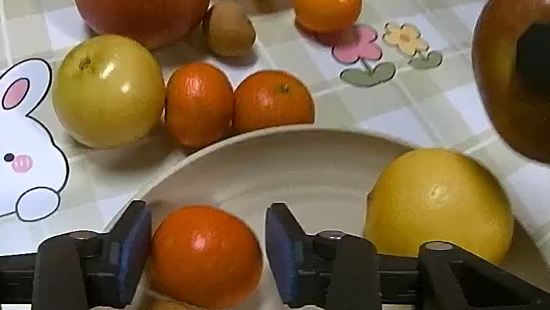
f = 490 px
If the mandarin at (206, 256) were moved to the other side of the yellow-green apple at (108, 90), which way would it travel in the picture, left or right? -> left
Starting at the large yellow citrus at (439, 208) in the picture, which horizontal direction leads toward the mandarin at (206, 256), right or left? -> left
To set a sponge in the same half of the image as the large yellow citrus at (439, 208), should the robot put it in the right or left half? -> right
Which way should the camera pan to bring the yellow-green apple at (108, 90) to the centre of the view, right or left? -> left
